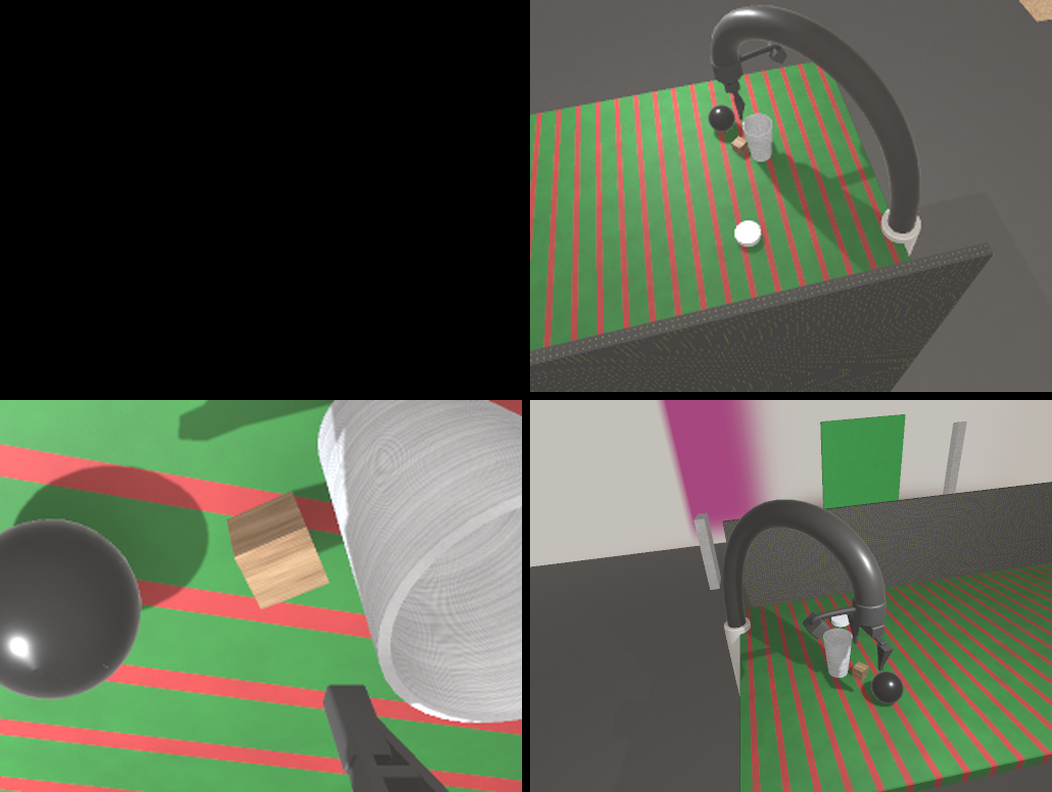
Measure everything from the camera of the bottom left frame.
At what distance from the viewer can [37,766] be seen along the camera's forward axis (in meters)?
0.33

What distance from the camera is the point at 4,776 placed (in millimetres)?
334

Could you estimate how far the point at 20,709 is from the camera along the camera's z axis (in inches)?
11.84

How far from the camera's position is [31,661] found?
18.9cm

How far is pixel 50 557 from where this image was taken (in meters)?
0.19

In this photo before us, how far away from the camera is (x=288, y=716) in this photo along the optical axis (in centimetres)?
33.3

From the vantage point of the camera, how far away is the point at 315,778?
37.2cm

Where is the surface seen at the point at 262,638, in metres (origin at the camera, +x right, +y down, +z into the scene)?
(-0.001, 0.022, 0.294)

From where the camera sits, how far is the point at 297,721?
33.6cm

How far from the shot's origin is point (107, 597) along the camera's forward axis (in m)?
0.20

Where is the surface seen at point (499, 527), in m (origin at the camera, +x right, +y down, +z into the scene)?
(0.077, -0.022, 0.208)
